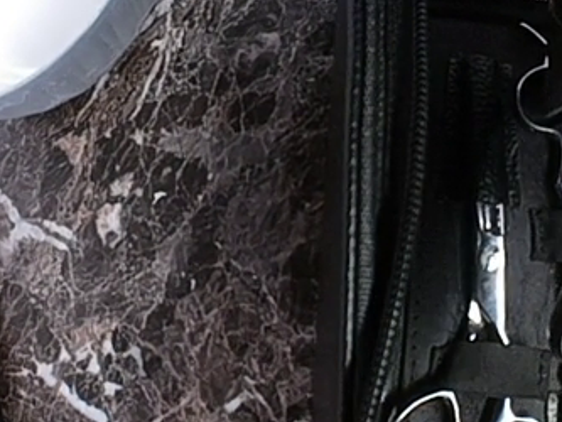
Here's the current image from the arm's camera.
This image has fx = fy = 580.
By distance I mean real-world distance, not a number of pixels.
dist the point at <140, 265> to the point at <277, 108>:
7.8 cm
dist the point at <459, 316> to the point at <544, 146>:
6.8 cm
dist the point at <245, 311> to the point at <184, 29>:
11.4 cm
distance from camera to the point at <544, 146>:
19.1 cm
the point at <277, 108> distance from viewpoint:
21.5 cm
